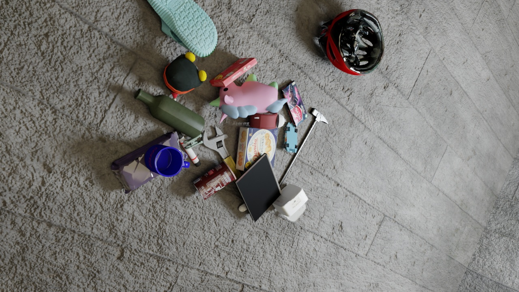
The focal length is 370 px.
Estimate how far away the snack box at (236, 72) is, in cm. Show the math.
Edges: (213, 86), (253, 57)
True size ~ 14.8 cm
Size in pixels = sqrt((253 - 213)**2 + (86 - 57)**2) = 49 px
Depth = focal length * true size / size in pixels = 370 * 14.8 / 49 = 111.8 cm
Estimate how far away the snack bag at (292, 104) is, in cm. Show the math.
Edges: (287, 84), (301, 122)
True size ~ 14.4 cm
Size in pixels = sqrt((301 - 287)**2 + (122 - 84)**2) = 40 px
Depth = focal length * true size / size in pixels = 370 * 14.4 / 40 = 133.2 cm
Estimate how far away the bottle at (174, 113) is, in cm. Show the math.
Edges: (135, 92), (202, 131)
True size ~ 21.8 cm
Size in pixels = sqrt((202 - 135)**2 + (131 - 92)**2) = 78 px
Depth = focal length * true size / size in pixels = 370 * 21.8 / 78 = 103.4 cm
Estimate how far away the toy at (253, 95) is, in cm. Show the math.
Edges: (209, 103), (277, 92)
True size ~ 21.2 cm
Size in pixels = sqrt((277 - 209)**2 + (103 - 92)**2) = 69 px
Depth = focal length * true size / size in pixels = 370 * 21.2 / 69 = 113.7 cm
